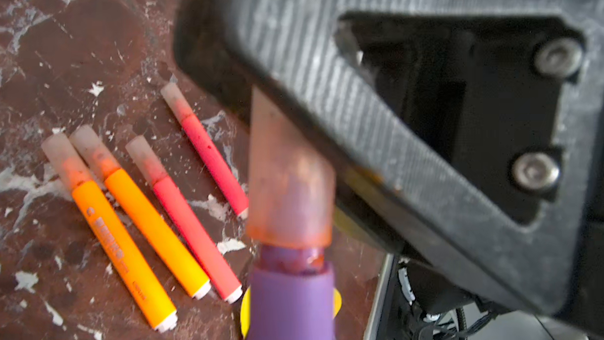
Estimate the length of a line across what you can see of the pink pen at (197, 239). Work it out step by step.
Actual size ≈ 13.3 cm
Endpoints: (134, 140), (236, 299)
Size in pixels = sqrt((236 - 134)^2 + (299 - 140)^2) = 189 px
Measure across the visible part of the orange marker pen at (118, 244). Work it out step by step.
Actual size ≈ 13.4 cm
Endpoints: (52, 136), (170, 328)
Size in pixels = sqrt((170 - 52)^2 + (328 - 136)^2) = 225 px
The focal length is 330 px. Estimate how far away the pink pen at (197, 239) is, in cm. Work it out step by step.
Distance = focal length * actual size / size in pixels = 330 * 13.3 / 189 = 23.2 cm
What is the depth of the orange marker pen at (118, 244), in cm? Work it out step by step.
Distance = focal length * actual size / size in pixels = 330 * 13.4 / 225 = 19.7 cm
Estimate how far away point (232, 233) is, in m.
0.280
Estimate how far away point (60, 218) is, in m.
0.201
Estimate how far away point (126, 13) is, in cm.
33.5
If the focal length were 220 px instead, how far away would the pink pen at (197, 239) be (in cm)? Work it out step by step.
Distance = focal length * actual size / size in pixels = 220 * 13.3 / 189 = 15.5 cm
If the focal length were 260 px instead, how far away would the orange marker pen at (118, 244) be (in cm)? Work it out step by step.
Distance = focal length * actual size / size in pixels = 260 * 13.4 / 225 = 15.5 cm
